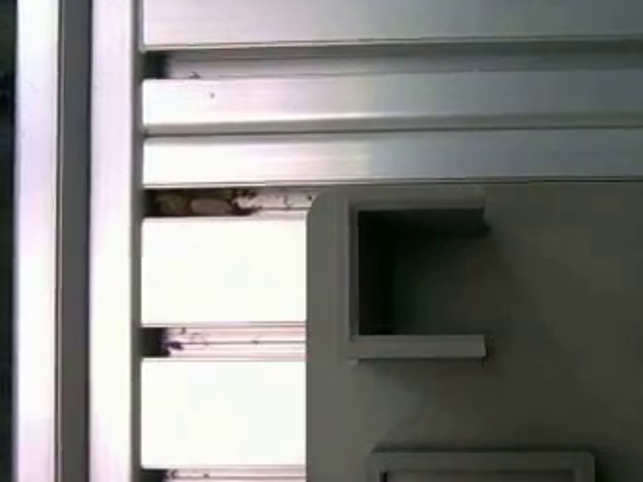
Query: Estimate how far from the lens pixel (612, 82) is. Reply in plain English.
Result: It's roughly 8.3 in from the lens.
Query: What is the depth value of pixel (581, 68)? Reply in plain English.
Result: The depth is 8.4 in.
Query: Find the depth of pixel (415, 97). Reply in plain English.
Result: That's 8.7 in.
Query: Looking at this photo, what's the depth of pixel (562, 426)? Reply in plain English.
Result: 7.6 in.
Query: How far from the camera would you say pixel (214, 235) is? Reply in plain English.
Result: The camera is 8.9 in from pixel (214, 235).
